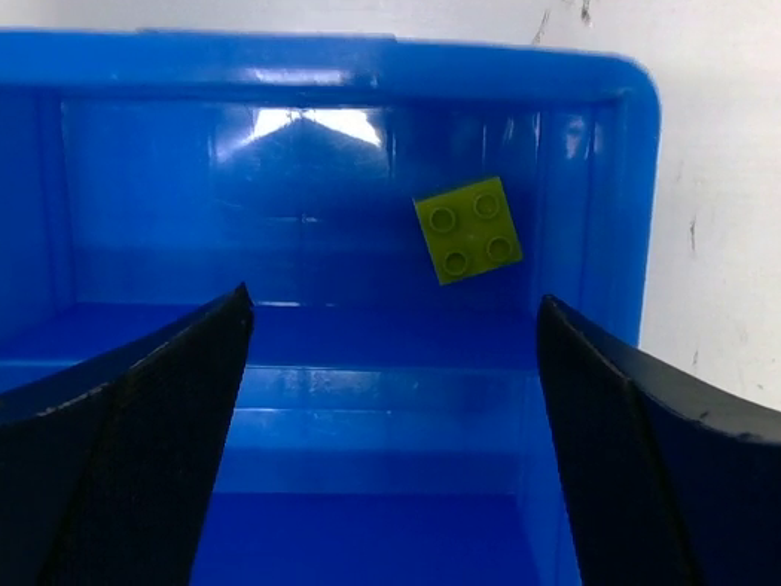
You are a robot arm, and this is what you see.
With sorted(objs, key=lambda o: -o.x), would the blue tray seen at (594, 81) appear after or before a detection at the image's centre column?
(a) before (b) after
a
If this photo were cropped to just its left half, would most of the blue tray seen at (594, 81) survive the crop?
(a) yes (b) no
b
